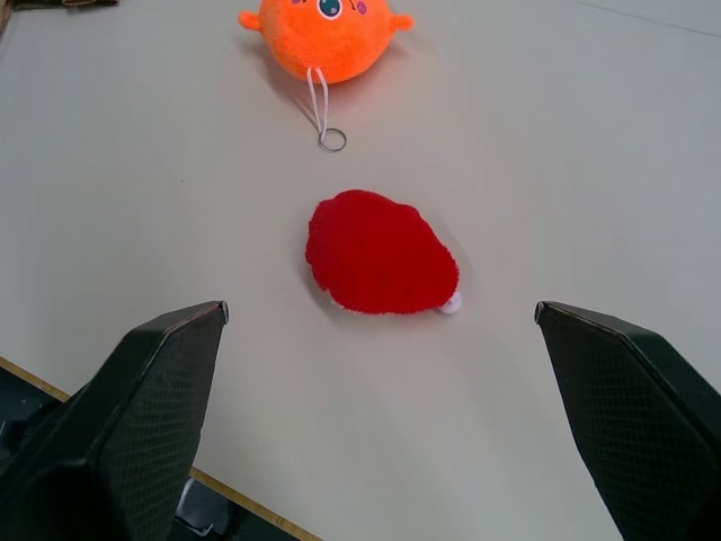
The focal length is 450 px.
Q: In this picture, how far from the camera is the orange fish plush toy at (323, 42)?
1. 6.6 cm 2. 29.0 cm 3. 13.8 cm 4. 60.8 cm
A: 2
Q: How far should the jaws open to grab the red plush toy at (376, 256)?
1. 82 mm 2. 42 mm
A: 1
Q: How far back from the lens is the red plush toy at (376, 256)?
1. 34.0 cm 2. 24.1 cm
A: 2
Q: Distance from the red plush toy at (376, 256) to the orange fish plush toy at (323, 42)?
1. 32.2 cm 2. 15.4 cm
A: 2
